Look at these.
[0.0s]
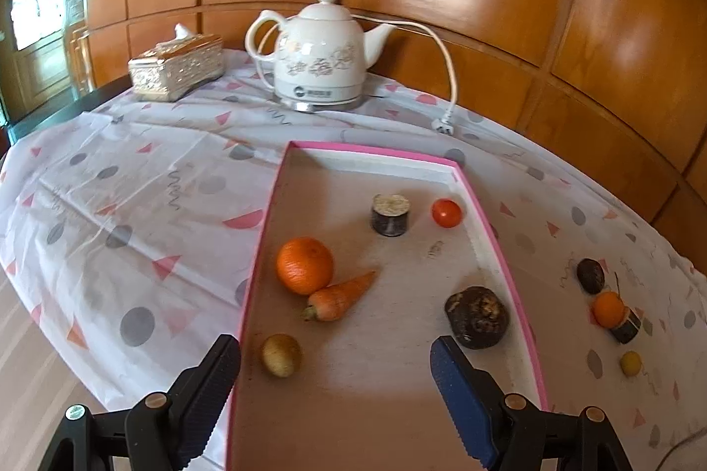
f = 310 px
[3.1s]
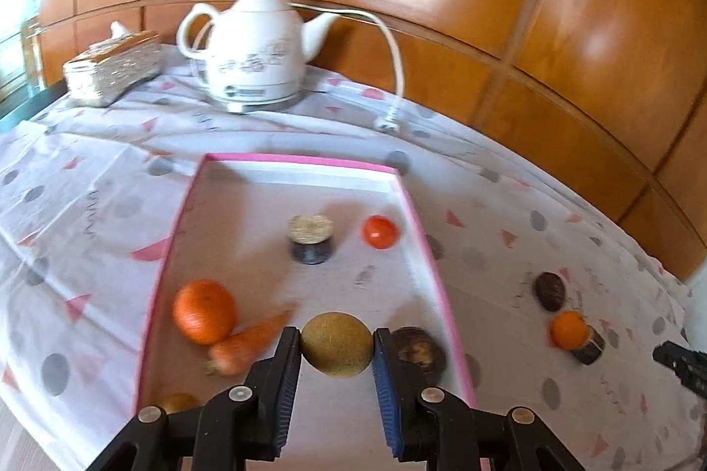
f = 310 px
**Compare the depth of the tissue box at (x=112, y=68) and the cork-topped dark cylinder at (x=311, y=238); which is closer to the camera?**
The cork-topped dark cylinder is closer.

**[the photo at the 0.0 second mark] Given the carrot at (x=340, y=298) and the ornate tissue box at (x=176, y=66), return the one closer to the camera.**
The closer one is the carrot.

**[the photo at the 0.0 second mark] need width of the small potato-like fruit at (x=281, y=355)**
2.4 centimeters or so.

